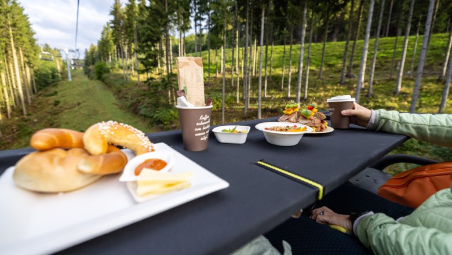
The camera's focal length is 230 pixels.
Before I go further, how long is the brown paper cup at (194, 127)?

0.100 m

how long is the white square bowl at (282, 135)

0.144 m

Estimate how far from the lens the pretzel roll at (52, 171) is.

0.328 m

